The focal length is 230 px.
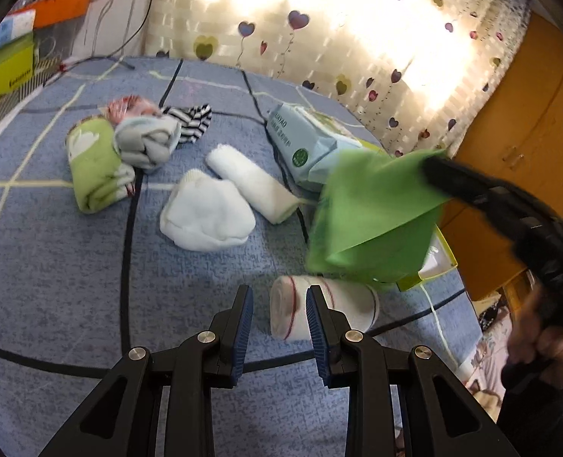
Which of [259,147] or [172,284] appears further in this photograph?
[259,147]

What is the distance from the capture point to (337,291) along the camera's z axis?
149 mm

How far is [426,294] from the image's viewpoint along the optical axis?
264mm

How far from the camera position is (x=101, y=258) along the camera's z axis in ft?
0.431

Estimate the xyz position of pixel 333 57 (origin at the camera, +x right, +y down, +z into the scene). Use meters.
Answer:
(0.168, -0.547, 0.581)

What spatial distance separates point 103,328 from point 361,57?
0.879 m

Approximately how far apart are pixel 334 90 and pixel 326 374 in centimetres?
85.6

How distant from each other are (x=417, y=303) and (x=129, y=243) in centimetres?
31.1

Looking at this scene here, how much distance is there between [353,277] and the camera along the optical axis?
0.551 ft

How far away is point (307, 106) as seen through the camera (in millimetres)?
509

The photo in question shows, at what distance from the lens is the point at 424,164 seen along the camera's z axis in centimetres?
10.9

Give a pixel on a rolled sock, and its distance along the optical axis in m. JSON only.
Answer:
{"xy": [358, 304], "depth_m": 0.148}

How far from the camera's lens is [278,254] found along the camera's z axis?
0.673 feet

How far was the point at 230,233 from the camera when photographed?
0.472 ft

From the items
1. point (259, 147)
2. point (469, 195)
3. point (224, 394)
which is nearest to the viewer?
point (469, 195)

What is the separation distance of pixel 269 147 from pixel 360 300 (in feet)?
0.762

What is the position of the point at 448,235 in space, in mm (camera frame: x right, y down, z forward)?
(806, 30, 908)

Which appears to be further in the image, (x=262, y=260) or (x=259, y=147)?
(x=259, y=147)
